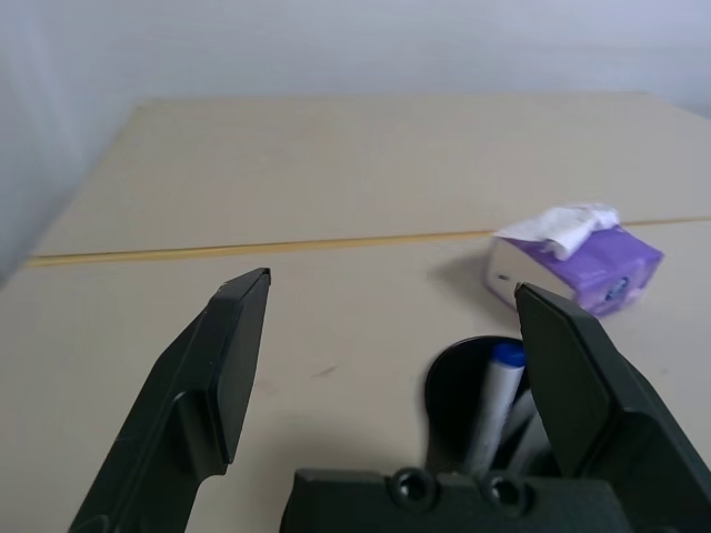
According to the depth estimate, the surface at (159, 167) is 0.614 meters from the camera.
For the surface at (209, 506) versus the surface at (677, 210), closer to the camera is the surface at (209, 506).
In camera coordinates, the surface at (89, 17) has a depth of 0.748 meters.
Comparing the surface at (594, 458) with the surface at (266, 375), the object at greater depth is the surface at (266, 375).
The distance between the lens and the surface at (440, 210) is 0.541 meters.
